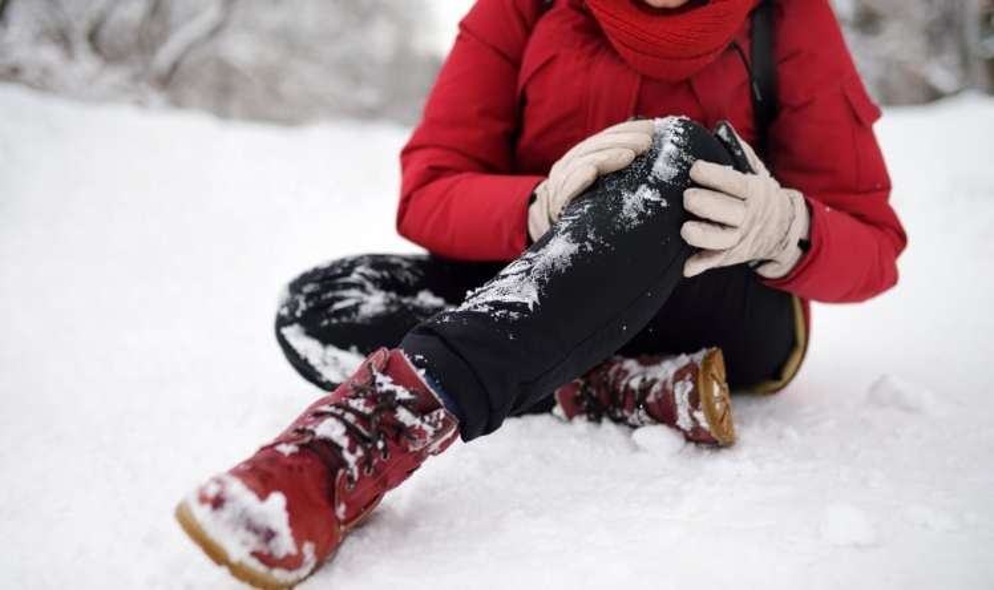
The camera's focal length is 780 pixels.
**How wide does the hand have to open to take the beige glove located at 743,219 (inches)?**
4.6 inches.

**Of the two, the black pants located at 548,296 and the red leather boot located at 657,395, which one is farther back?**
The red leather boot.

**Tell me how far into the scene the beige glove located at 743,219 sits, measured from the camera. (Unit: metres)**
0.834 metres.

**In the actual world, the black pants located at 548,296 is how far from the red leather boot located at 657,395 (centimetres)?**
26.8 centimetres.

